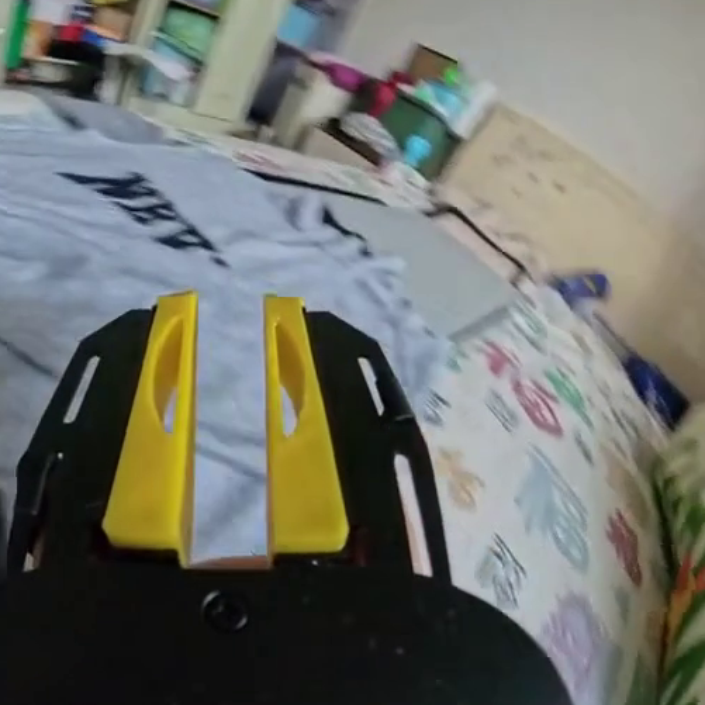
Q: Give the depth of the spot at pixel (397,68) relative to the camera. Answer in feet.
A: Roughly 10.4 ft from the viewpoint.
Q: Report the depth value at the spot at pixel (538,338). Answer in feet.
A: About 4.9 ft.
Q: Looking at this photo, what's the depth of the spot at pixel (398,87) in feet?
A: It's 9.0 ft away.
Q: dist the spot at pixel (42,386) to the spot at pixel (580,311) in feet?
A: Straight line: 9.7 ft.
Q: Depth estimate for the spot at pixel (42,386), please. Answer in feet.
A: Depth: 1.0 ft.
Q: Which one is closer to the lens, the spot at pixel (130,128) or the spot at pixel (580,311), in this image?
A: Should be the spot at pixel (130,128).
Q: What is the distance between the camera and the spot at pixel (536,508) in feet?
A: About 2.2 ft.
